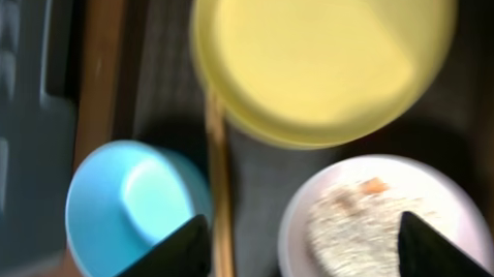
[request] in the photo, which way should the gripper shift sideways to get in line with the yellow plate at (325, 8)?
[reply] right
[request] In the image, should the bowl at (396, 168) move up or down to reach the yellow plate at (325, 8)?
[reply] up
[request] Looking at this image, if the gripper moves 200 mm forward, will the fingertips travel beyond the bowl at (396, 168)?
[reply] yes
[request] Does a leftward translation of the gripper move it away from the bowl at (396, 168)?
[reply] yes
